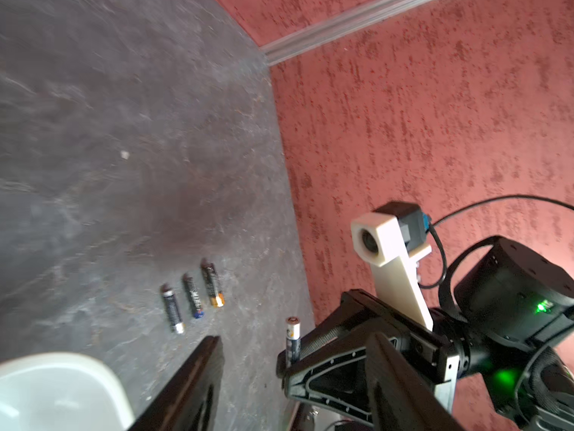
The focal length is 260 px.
how far do I still have to push forward to be even with the dark battery at column 212, row 280
approx. 17.4 cm

Left or right of the gripper: the dark battery at column 212, row 280?
left

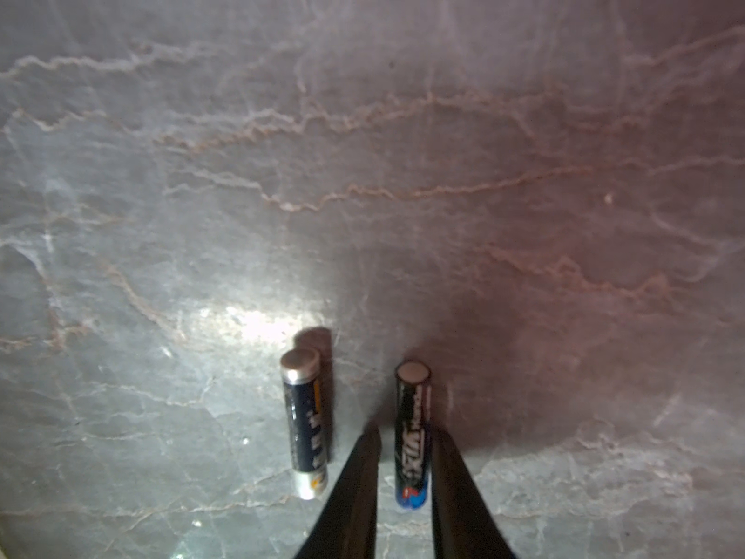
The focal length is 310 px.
Left or right of the gripper: the battery at column 301, row 362?
left

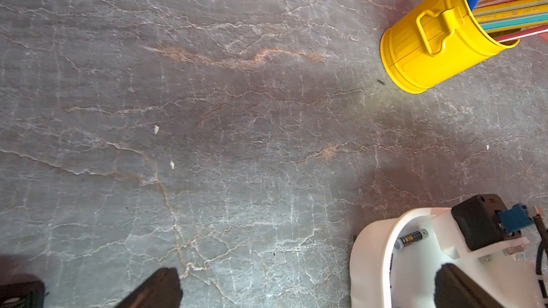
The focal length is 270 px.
Left or right of the gripper: the yellow pencil cup at column 437, row 42?
right

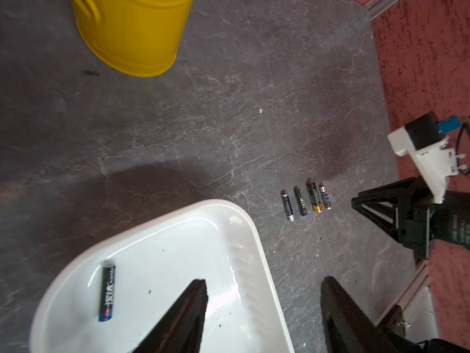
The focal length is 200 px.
Left or right of the gripper: the battery at column 107, row 286?
left

